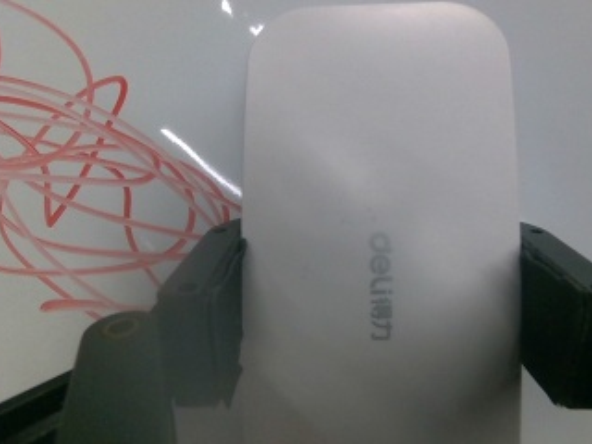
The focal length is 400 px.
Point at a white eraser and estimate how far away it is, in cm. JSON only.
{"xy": [382, 221], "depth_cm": 8.4}
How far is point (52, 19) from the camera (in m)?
0.125
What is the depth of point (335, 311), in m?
0.083
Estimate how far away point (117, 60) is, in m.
0.123
